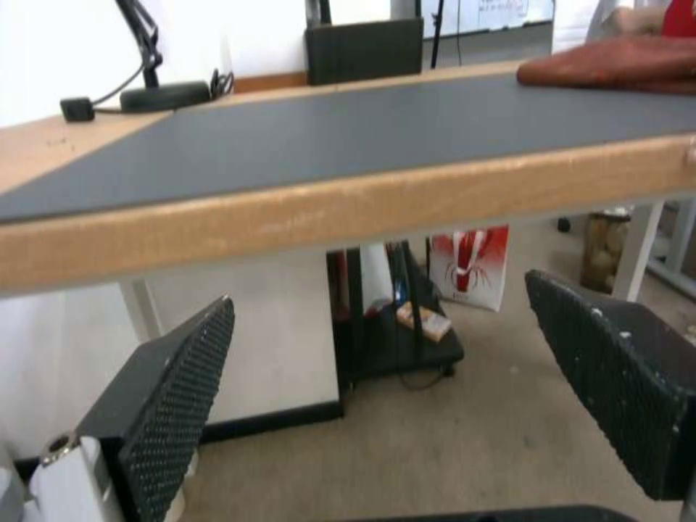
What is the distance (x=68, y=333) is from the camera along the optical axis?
891 mm

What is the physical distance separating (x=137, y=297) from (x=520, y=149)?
0.857 meters

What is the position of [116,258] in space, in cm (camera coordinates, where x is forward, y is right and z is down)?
(19.9, -12.9, -0.2)

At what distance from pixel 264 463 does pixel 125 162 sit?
0.853 m

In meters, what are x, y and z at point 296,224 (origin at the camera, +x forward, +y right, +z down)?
(0.198, -0.027, -0.016)

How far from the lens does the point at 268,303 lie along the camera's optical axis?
950 mm

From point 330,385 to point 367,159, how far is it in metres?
0.917

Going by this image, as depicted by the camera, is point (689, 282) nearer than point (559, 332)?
No

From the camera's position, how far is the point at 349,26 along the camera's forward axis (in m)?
0.674

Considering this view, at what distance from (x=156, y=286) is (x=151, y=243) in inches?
31.53

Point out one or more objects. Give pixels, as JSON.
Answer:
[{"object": "rust-red towel", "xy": [617, 64]}]

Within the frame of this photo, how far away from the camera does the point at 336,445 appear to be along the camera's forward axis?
3.329 ft

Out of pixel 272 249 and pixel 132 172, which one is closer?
pixel 272 249

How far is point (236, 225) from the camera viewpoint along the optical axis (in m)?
0.197

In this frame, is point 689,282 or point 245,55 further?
point 689,282

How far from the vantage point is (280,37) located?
762mm

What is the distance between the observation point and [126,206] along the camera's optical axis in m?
0.194

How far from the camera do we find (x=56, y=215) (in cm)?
19.4
